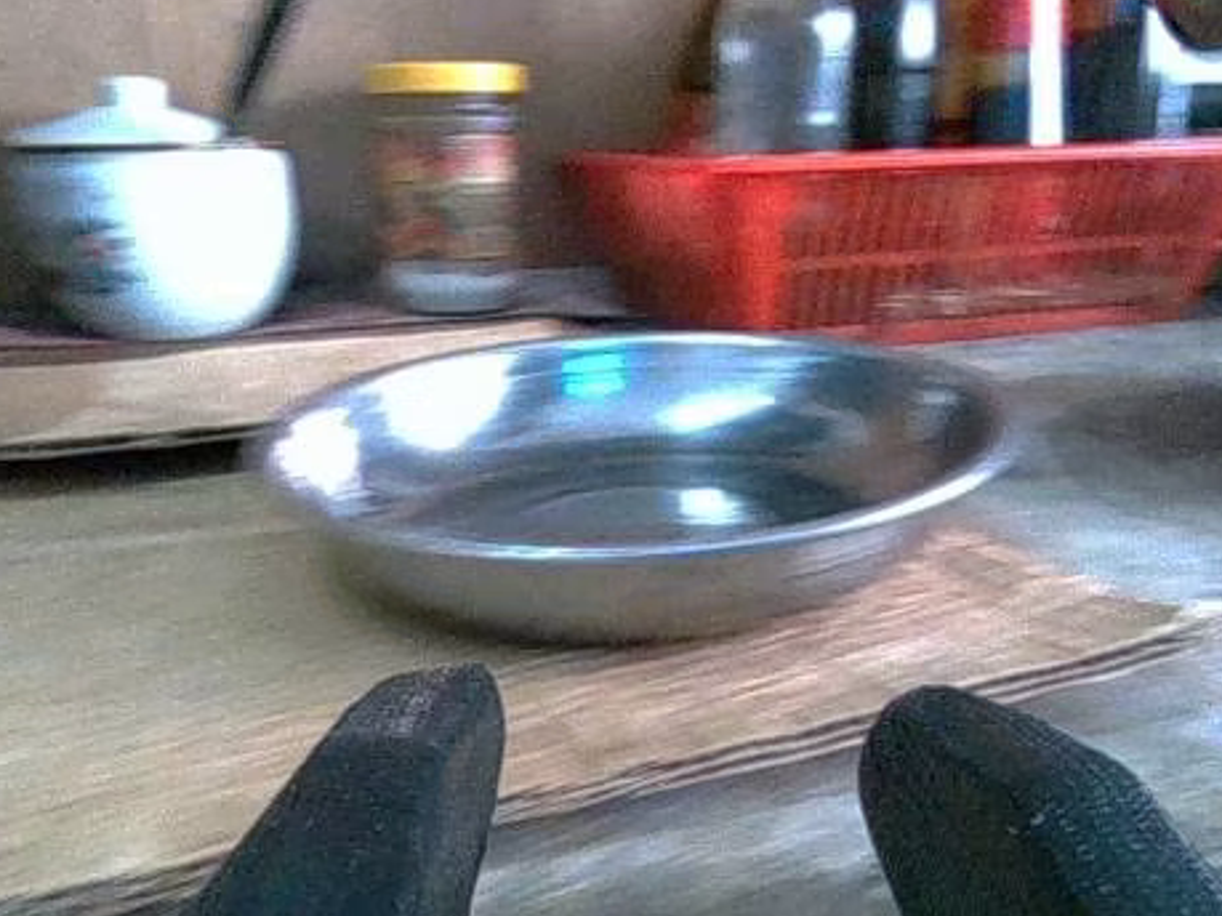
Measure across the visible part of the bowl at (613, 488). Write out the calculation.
Actual size ≈ 12.9 cm
Edge pixels: (304, 506), (1003, 466)
Apparent size = √((1003 - 304)² + (506 - 466)²) = 700 px
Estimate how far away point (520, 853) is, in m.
0.153
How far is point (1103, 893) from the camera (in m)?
0.063
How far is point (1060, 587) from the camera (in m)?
0.214
